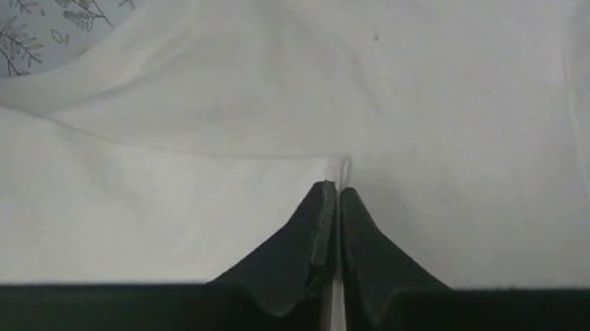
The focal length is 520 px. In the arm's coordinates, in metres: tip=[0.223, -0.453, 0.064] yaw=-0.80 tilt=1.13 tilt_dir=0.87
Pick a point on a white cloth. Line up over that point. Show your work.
White cloth: at (549, 106)
Where the gripper would land: (362, 212)
Error right in the image ≈ 0.069 m
Error up in the image ≈ 0.037 m
Image right, in the arm's axes = (cos(yaw), sin(yaw)) = (cos(-0.80), sin(-0.80)) = (0.697, -0.717)
Image up, in the arm's axes = (-sin(yaw), cos(yaw)) = (0.717, 0.697)
Move = error right × image right + error up × image up = 0.069 × (0.697, -0.717) + 0.037 × (0.717, 0.697) = (0.075, -0.024) m
Goal = tip + move = (0.223, -0.453) + (0.075, -0.024) = (0.298, -0.477) m
Distance to move = √(0.075² + (-0.024)²) = 0.079 m
Already lined up (within 0.02 m)? 0.079 ≥ 0.02, so no
